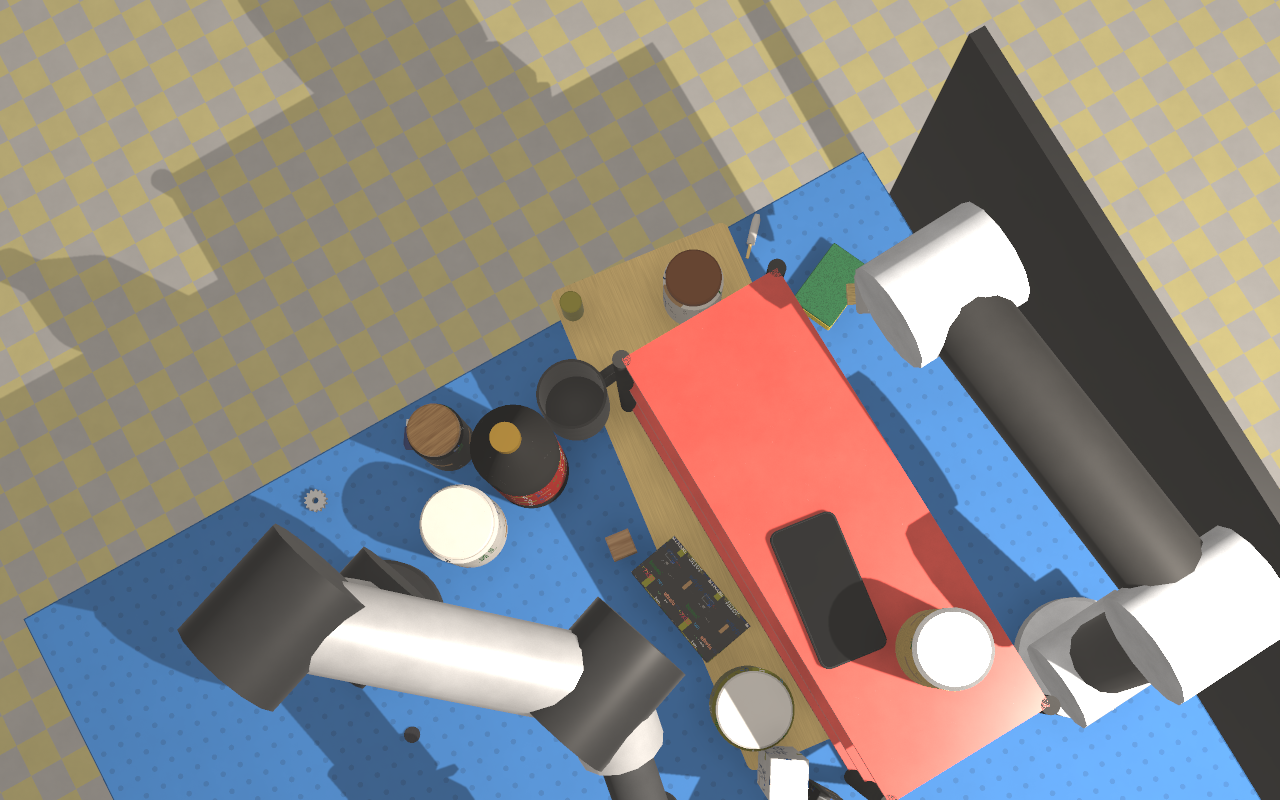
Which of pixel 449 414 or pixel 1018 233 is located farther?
pixel 1018 233

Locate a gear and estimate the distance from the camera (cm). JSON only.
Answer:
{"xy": [320, 500], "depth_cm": 181.2}

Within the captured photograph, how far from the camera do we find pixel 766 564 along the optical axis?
1504 millimetres

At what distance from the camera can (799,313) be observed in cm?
154.1

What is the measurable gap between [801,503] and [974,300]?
0.297 metres

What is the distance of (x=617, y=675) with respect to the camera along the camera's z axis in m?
1.299

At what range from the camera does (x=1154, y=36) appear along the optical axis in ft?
8.285

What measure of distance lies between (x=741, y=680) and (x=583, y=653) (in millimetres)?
379

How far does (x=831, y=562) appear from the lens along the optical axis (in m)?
1.495

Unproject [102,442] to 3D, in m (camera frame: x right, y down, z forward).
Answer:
(-0.851, 0.067, 2.451)

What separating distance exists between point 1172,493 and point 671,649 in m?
0.620

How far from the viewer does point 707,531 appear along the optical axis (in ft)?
5.893

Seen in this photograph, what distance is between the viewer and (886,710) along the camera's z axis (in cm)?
148.0

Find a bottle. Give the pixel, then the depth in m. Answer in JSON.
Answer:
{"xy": [519, 456], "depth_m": 1.545}

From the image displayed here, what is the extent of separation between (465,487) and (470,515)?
0.031m

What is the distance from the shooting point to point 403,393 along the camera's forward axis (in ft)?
8.056

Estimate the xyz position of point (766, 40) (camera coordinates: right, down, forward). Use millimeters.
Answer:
(207, -588, 2535)

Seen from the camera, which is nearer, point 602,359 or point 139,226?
point 602,359
